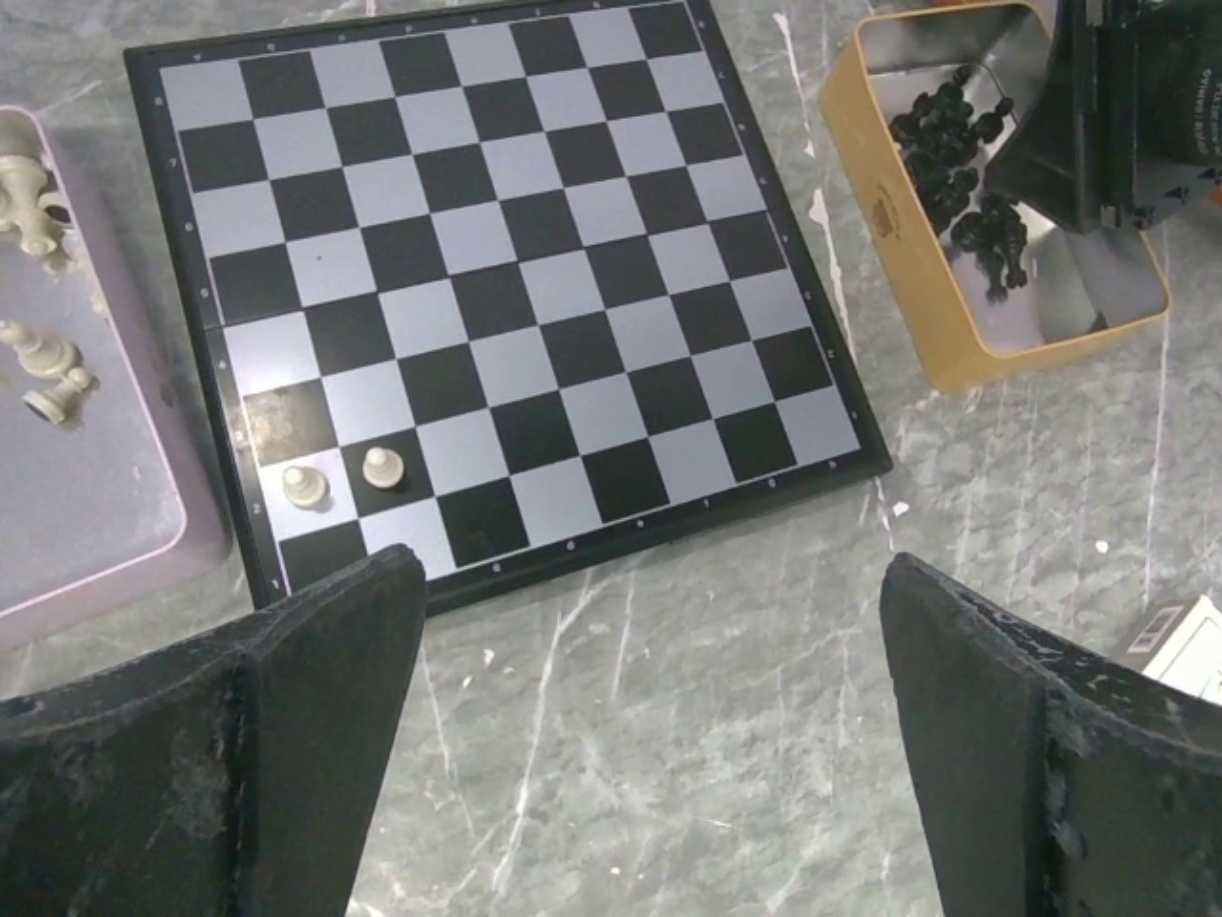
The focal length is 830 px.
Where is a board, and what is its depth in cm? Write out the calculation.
Position in the image: (503, 291)
Edges: (197, 351), (791, 209)
Size in pixels = sqrt((791 - 197)^2 + (351 - 209)^2) = 611 px
Actual size ≈ 28.0 cm
Depth = focal length * actual size / size in pixels = 830 * 28.0 / 611 = 38.0 cm
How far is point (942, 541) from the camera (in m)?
0.41
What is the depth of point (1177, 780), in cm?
6.0
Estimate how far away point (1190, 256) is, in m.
0.48
